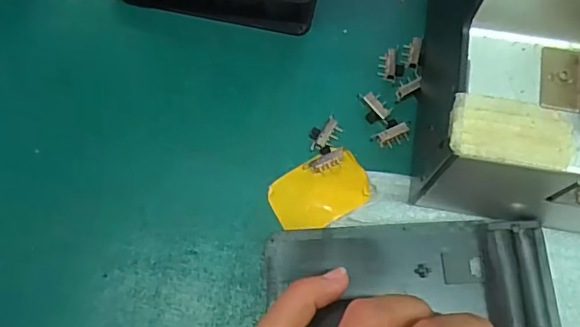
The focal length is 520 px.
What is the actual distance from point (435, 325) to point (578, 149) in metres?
0.082

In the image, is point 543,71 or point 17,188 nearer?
point 543,71

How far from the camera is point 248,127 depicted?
0.907ft

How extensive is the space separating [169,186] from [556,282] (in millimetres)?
195

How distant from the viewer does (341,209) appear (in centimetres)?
25.9

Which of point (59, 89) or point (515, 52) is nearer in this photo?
point (515, 52)

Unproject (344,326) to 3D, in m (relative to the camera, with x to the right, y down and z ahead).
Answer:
(0.021, 0.062, 0.200)

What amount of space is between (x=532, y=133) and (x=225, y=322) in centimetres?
15.6

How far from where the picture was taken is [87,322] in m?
0.247

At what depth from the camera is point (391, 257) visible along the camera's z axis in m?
0.348

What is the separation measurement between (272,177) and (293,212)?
0.83 inches

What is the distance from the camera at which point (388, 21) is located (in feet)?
0.963

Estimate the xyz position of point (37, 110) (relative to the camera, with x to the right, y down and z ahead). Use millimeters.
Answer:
(-136, -28, 282)

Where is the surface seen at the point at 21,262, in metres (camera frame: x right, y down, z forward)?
(-0.134, 0.049, 0.261)

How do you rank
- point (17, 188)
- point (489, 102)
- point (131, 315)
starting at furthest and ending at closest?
1. point (17, 188)
2. point (131, 315)
3. point (489, 102)

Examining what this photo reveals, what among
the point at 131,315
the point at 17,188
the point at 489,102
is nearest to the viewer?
the point at 489,102

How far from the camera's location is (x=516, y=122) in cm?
19.0

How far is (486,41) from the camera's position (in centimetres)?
20.0

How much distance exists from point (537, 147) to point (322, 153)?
109 mm

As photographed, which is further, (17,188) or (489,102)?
(17,188)

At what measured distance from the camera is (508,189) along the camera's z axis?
0.256m

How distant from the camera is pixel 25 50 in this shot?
0.961 ft

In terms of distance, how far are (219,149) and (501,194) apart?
0.144 m
